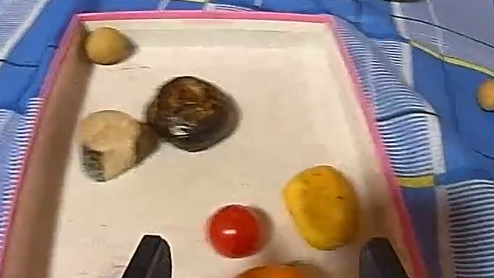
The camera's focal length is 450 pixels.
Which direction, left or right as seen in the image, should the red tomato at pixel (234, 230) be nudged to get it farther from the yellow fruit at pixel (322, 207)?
left
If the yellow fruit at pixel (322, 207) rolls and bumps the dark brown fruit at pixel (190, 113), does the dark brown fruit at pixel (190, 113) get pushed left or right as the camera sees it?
left
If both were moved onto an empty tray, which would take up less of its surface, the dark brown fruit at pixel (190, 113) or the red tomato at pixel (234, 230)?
the red tomato
